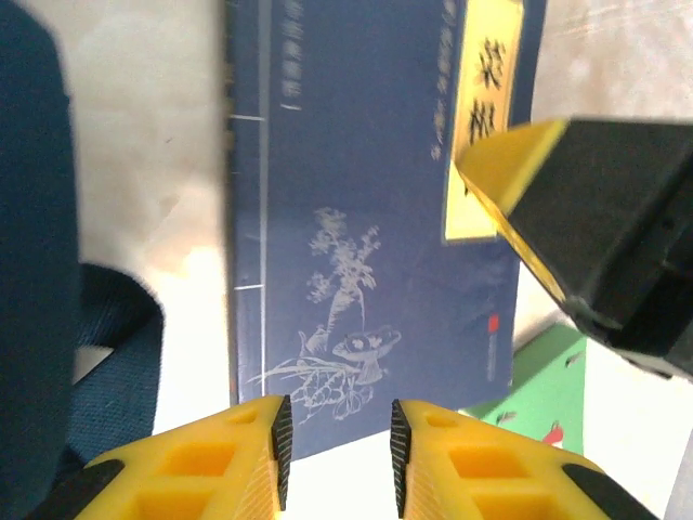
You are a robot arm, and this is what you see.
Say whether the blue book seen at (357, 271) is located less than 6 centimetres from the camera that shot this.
no
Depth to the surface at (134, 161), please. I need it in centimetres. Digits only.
11.5
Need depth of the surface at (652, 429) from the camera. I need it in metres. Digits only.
0.379
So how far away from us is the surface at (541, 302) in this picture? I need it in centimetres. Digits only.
23.5
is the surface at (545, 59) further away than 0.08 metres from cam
yes
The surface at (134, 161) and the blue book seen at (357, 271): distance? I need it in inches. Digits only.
3.1
